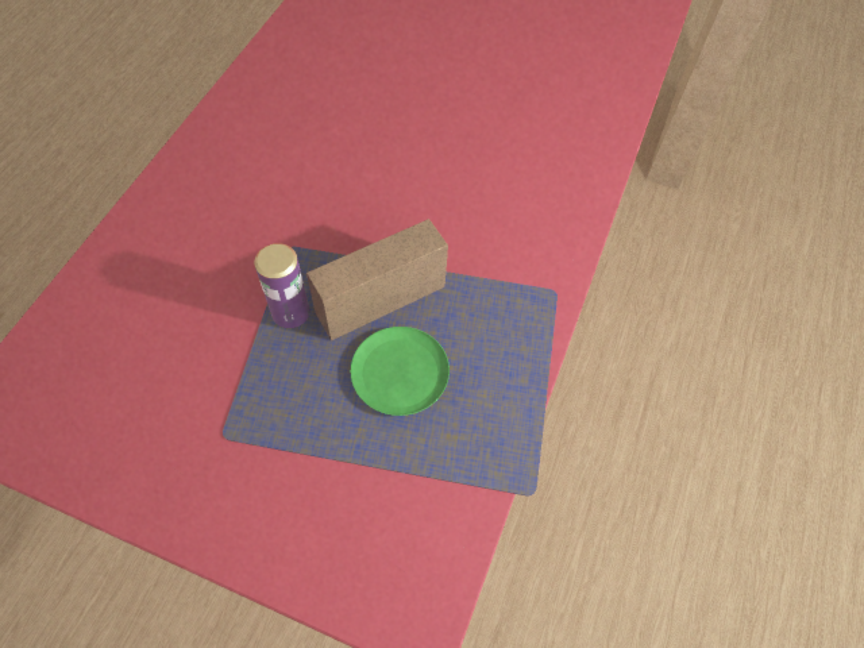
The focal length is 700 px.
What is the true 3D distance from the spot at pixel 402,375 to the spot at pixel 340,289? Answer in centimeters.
14.7 cm

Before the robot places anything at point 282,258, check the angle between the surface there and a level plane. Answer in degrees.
0 degrees

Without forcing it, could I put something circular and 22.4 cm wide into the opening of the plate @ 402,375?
no

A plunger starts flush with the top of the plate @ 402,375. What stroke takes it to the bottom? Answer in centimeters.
1.0 cm

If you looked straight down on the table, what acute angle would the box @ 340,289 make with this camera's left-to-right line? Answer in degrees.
30 degrees

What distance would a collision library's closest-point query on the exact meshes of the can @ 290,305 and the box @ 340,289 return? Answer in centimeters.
0.8 cm

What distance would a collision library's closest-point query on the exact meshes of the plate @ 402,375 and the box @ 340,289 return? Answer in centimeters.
2.4 cm

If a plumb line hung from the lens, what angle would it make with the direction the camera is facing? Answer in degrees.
30 degrees

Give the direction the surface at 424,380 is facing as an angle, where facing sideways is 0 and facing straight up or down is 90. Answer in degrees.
90 degrees

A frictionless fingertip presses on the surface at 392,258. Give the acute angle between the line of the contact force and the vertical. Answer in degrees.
0 degrees

